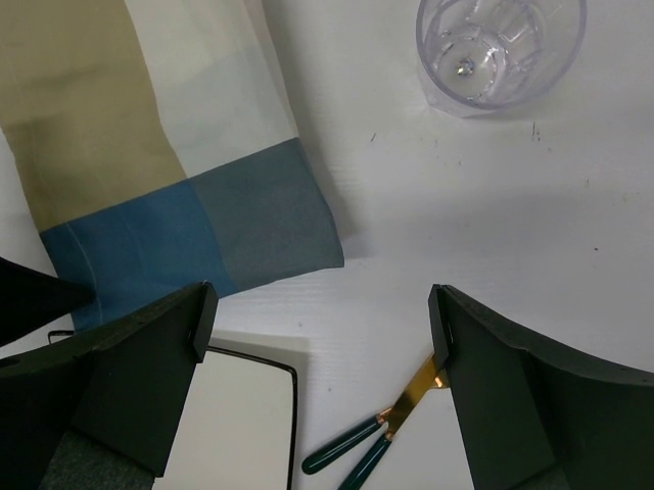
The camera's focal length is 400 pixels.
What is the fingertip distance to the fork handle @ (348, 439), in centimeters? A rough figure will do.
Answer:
The gap is 24 centimeters.
